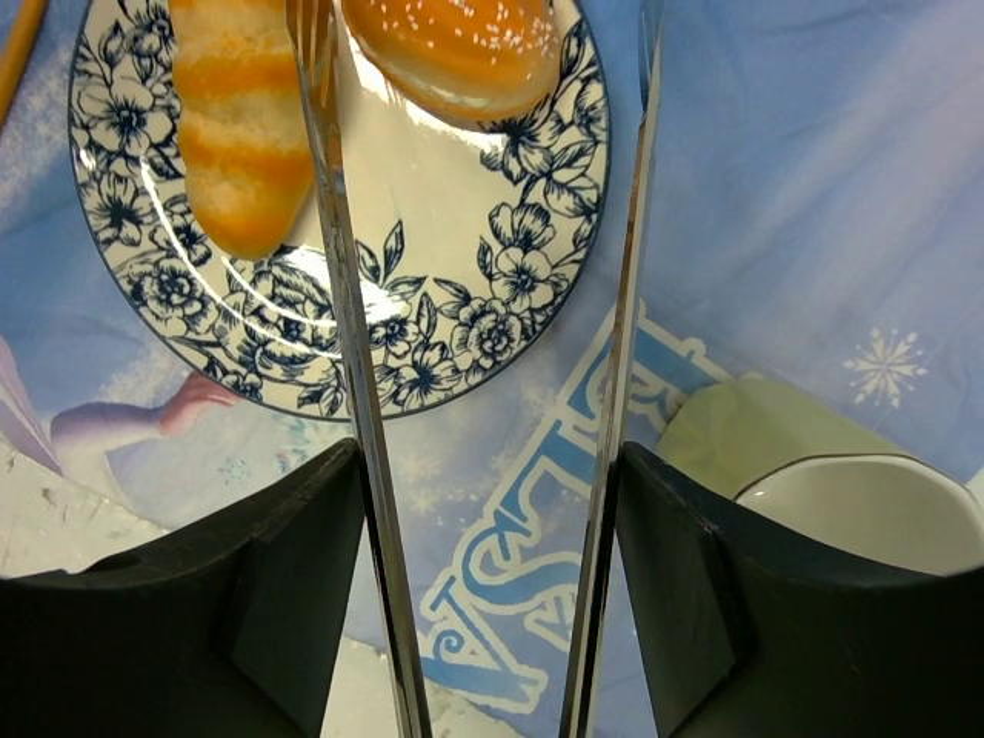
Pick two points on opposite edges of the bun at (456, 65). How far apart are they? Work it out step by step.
True size ≈ 6.6 cm
Endpoints: (374, 65), (560, 65)
Size in pixels = 560 - 374 = 186 px
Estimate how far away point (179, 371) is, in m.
0.286
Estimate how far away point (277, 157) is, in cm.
22.4
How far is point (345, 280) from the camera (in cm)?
26.0
